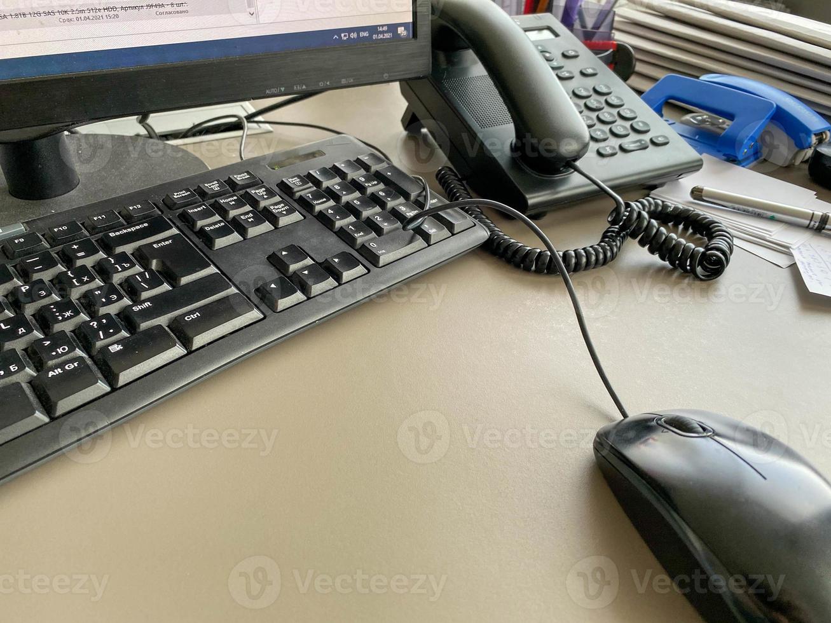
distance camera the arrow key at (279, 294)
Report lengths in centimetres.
34.6 centimetres.

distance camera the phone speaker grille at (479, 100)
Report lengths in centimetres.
48.3 centimetres.

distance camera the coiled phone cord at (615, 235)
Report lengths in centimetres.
44.2 centimetres.

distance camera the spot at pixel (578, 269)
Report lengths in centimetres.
42.0 centimetres.

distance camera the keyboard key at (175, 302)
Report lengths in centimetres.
32.9 centimetres.

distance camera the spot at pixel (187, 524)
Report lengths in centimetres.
28.3 centimetres.

